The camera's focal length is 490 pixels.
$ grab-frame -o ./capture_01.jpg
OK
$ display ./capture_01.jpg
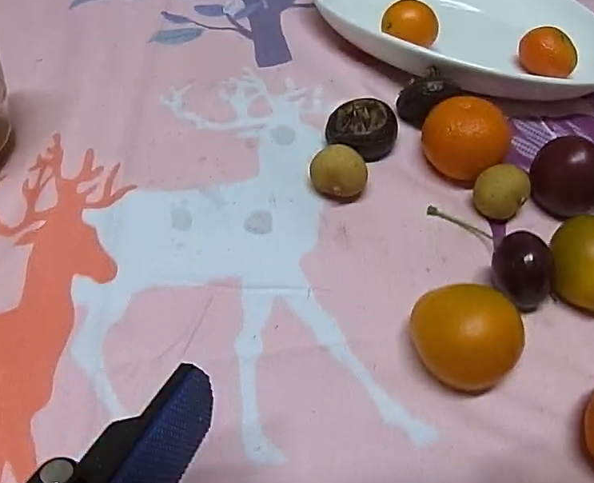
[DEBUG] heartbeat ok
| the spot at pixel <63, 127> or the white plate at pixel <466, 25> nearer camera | spot at pixel <63, 127> |
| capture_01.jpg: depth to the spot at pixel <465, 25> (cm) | 35.9 |
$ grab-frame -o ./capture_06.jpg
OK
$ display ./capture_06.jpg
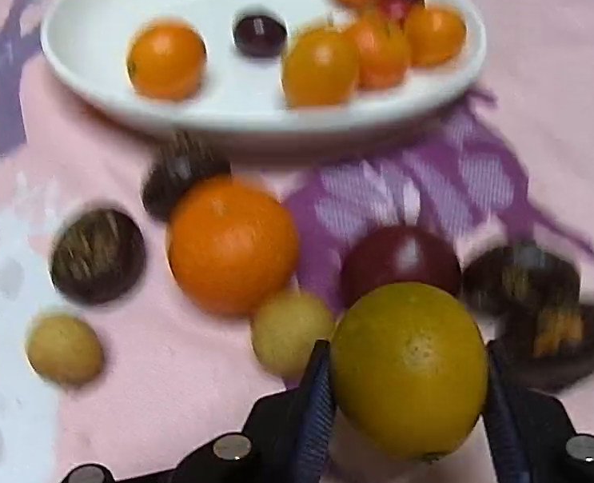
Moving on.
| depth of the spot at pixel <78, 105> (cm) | 23.0 |
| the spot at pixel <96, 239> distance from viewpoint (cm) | 16.6 |
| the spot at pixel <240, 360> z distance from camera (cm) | 16.2 |
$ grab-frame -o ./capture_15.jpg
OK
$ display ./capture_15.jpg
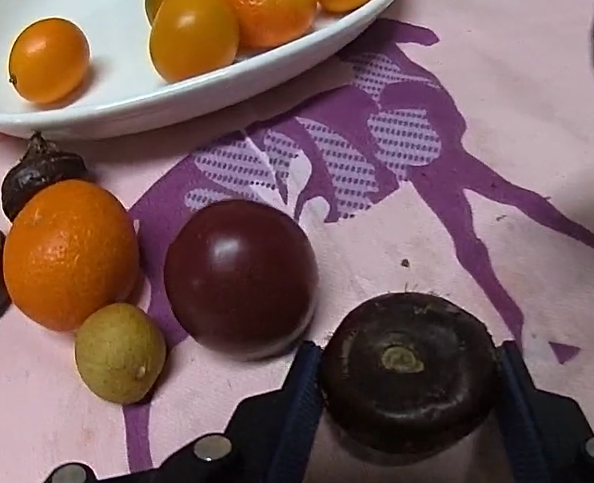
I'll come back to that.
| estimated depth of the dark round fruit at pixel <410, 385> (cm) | 9.9 |
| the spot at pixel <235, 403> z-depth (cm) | 12.9 |
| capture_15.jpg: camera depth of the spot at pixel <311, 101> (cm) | 19.0 |
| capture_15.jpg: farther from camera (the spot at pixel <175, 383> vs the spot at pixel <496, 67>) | spot at pixel <496, 67> |
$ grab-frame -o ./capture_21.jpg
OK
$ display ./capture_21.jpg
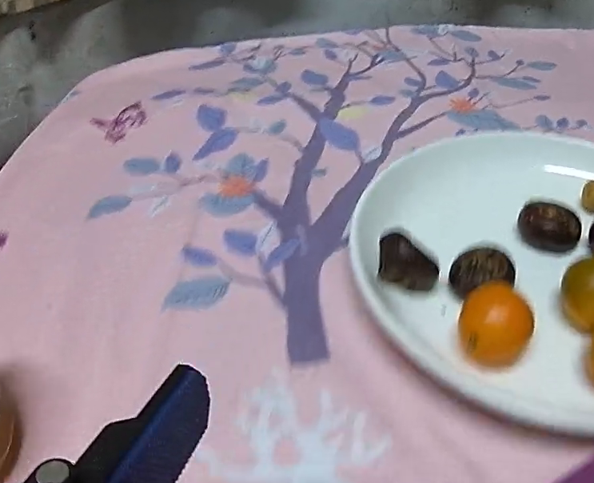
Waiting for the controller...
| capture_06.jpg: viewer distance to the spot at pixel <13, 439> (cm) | 13.7 |
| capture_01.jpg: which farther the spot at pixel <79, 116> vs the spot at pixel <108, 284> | spot at pixel <79, 116> |
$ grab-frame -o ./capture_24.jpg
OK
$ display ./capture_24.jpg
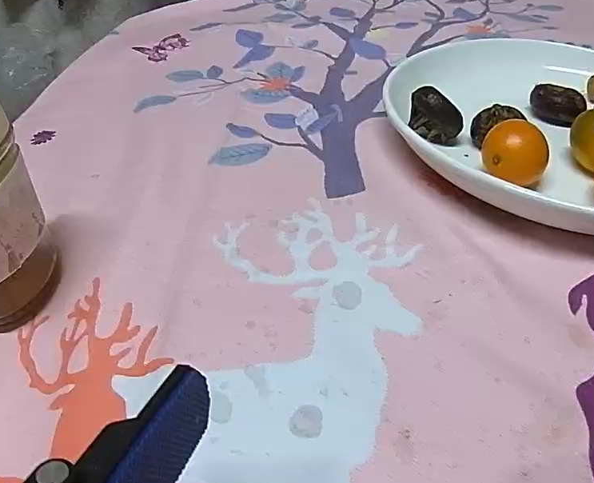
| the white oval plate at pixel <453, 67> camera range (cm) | 35.6 |
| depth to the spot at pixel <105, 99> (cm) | 43.9 |
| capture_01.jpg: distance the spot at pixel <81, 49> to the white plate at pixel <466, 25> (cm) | 30.6 |
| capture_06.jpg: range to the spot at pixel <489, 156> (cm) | 22.7 |
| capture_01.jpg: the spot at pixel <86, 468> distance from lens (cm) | 7.8 |
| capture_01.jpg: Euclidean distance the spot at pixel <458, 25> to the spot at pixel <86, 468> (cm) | 38.8 |
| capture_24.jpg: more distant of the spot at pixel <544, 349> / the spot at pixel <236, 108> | spot at pixel <236, 108> |
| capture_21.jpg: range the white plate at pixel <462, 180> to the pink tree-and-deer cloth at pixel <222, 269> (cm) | 17.7 |
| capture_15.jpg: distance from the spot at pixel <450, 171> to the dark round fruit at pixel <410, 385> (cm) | 9.1 |
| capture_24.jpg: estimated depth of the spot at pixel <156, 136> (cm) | 36.9 |
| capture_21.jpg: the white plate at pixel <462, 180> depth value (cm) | 33.5 |
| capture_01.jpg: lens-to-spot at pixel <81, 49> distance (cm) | 32.8 |
